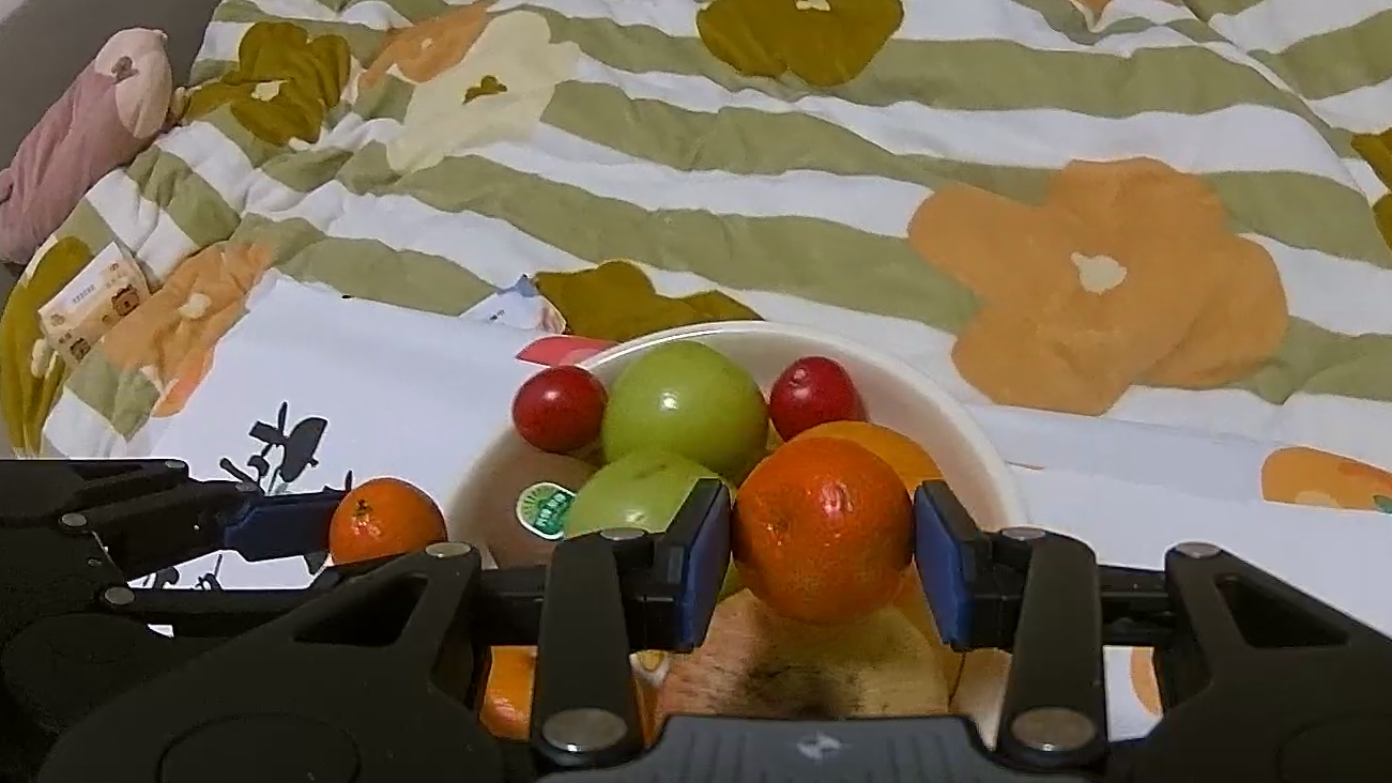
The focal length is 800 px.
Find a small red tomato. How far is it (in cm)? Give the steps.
Position in the image: (812, 392)
Endpoints: (770, 405), (853, 382)
Span in the image = √((853 − 770)² + (405 − 382)²) = 86 px
Real span ≈ 2.8 cm
Distance = focal length × real span / span in the image = 800 × 2.8 / 86 = 26.0 cm
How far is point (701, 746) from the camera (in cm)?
5.6
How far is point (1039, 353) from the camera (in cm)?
51.8
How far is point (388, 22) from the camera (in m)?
1.044
